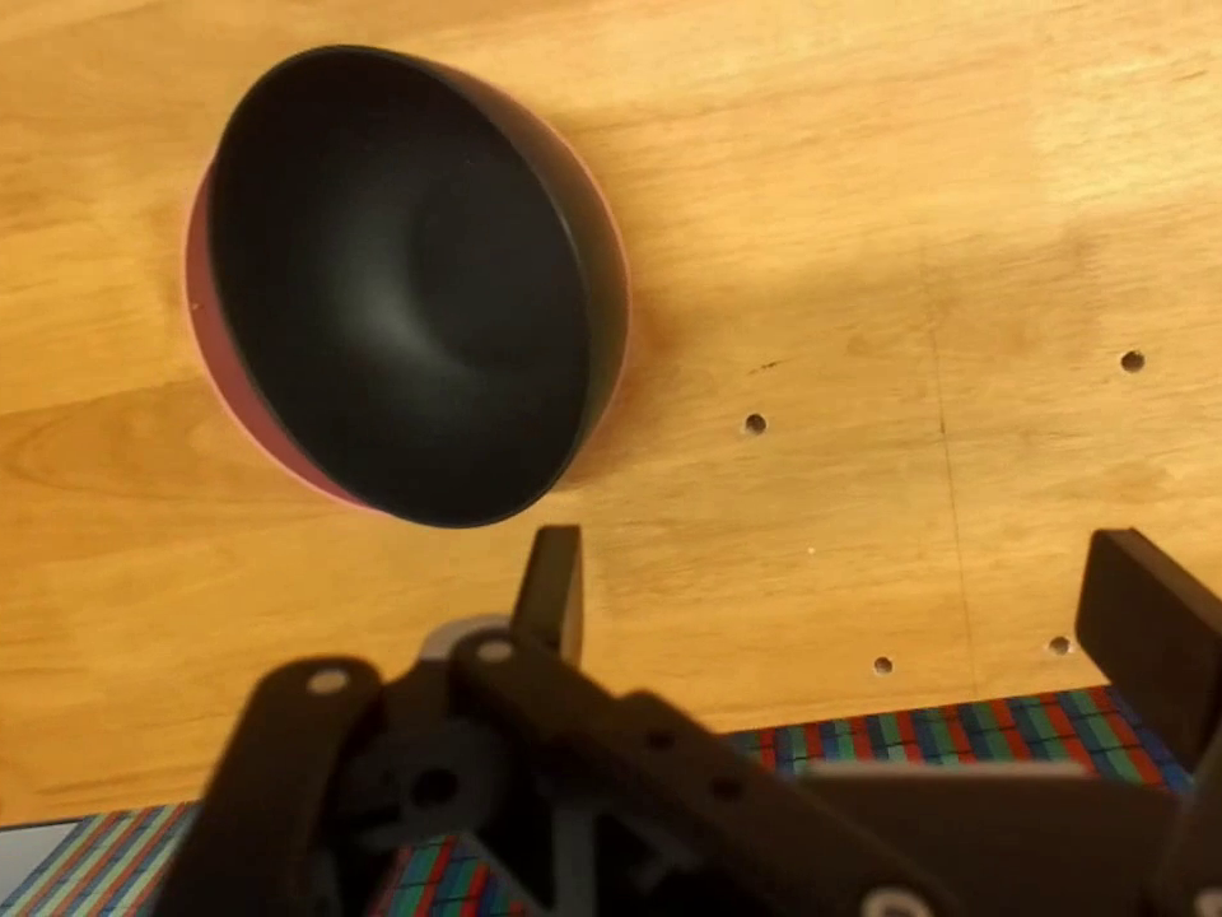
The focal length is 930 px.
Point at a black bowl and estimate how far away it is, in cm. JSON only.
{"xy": [418, 259], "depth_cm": 39.9}
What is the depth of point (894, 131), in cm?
37.5
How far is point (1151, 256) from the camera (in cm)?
37.9
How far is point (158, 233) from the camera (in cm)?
41.5
